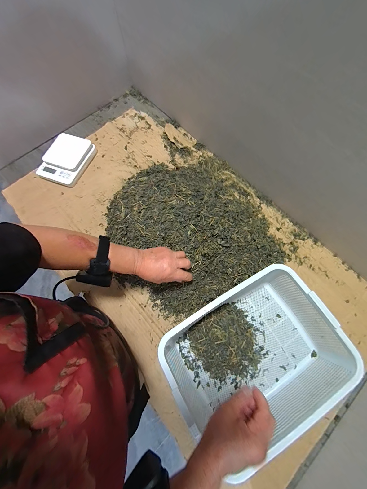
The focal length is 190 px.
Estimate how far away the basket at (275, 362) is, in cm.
42.2
